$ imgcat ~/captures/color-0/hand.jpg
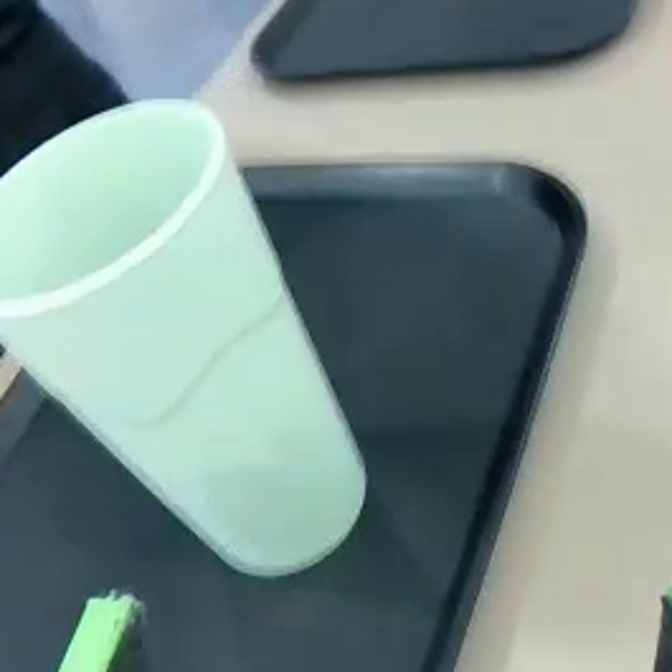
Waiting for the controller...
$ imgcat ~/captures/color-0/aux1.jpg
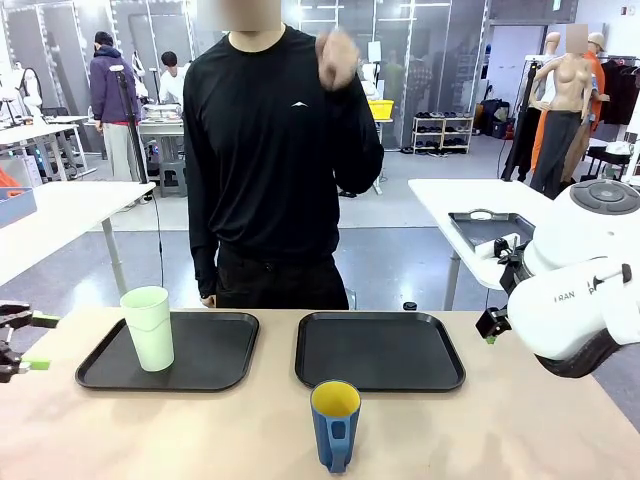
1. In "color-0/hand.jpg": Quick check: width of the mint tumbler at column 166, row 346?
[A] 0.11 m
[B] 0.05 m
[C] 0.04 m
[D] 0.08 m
D
